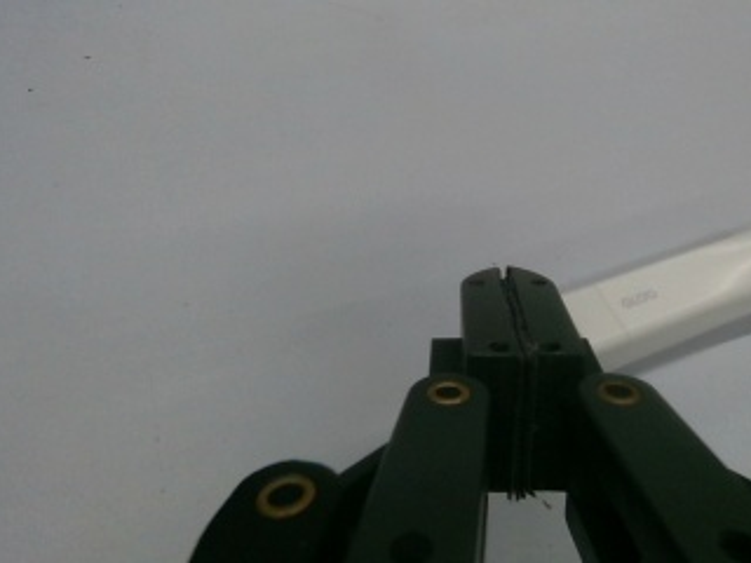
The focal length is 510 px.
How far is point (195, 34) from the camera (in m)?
0.243
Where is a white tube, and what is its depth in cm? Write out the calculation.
Position in the image: (705, 287)
Endpoints: (697, 247), (724, 324)
Size in pixels = sqrt((724 - 697)^2 + (324 - 247)^2) = 82 px
True size ≈ 2.3 cm
Depth = focal length * true size / size in pixels = 510 * 2.3 / 82 = 14.3 cm
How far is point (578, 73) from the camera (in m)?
0.238
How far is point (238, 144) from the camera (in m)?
0.197
